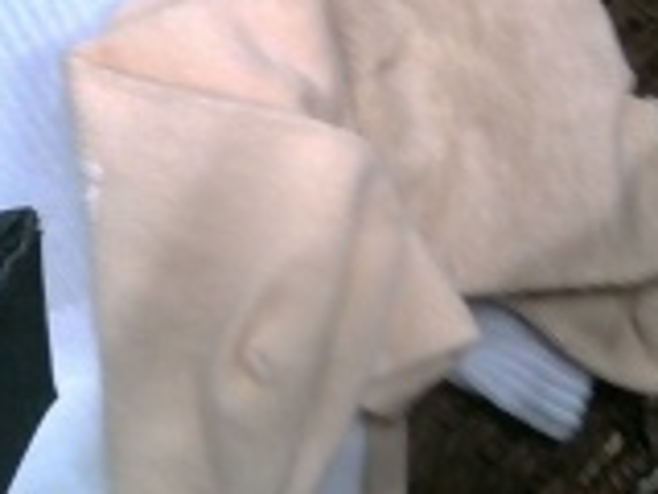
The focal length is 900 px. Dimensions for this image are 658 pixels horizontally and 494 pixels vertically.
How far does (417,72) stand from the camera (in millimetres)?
198

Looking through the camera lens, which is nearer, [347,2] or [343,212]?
[343,212]

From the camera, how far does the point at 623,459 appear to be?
0.210 metres

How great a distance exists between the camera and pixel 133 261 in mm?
152

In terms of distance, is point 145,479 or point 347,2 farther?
point 347,2

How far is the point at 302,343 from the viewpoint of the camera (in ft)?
0.490

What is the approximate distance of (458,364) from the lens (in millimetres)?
196

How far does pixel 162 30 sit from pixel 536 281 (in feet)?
0.305

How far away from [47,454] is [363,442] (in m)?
0.063

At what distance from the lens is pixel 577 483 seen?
207mm

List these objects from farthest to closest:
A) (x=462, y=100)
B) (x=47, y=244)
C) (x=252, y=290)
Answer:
(x=462, y=100)
(x=47, y=244)
(x=252, y=290)

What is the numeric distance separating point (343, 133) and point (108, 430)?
6.7 centimetres

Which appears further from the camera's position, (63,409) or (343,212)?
(63,409)

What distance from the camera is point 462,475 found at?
7.90 inches

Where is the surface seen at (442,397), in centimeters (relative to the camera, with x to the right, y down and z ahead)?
(2.5, 3.3, 20.2)

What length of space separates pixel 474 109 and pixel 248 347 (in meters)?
0.080

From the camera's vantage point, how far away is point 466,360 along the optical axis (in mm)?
196

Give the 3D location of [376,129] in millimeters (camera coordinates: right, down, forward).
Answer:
(10, -25, 189)

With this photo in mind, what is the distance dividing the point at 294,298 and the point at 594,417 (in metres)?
0.095

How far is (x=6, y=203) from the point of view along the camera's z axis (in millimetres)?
166

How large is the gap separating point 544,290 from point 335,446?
0.057 metres

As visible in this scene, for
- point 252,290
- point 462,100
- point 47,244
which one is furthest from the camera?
point 462,100

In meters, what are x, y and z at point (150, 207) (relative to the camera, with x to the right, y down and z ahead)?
(-0.030, -0.007, 0.150)
